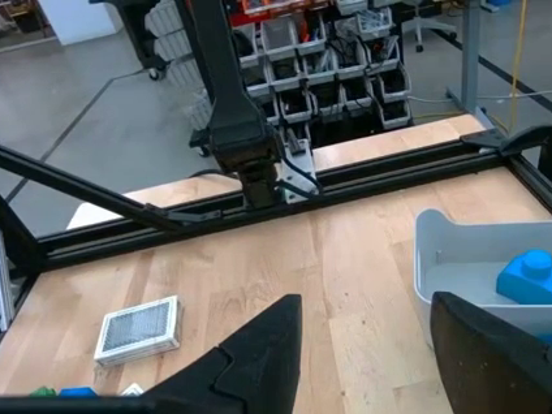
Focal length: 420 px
how much distance between gripper fingers and the blue brick at (537, 276)
Answer: 352 mm
